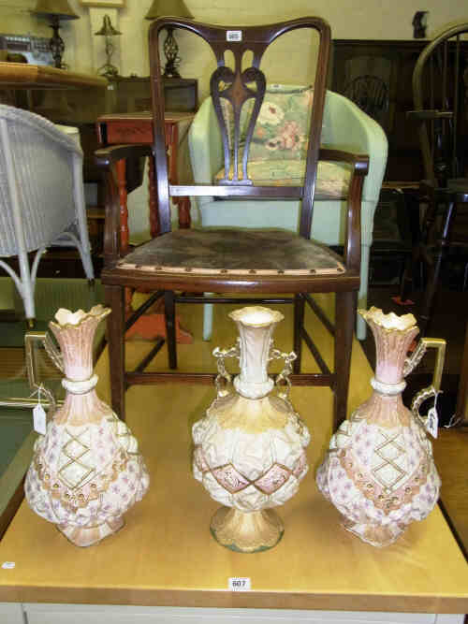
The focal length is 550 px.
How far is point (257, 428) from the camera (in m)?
0.763
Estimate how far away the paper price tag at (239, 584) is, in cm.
81.0
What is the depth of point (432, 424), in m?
0.852
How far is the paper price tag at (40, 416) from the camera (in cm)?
86.0
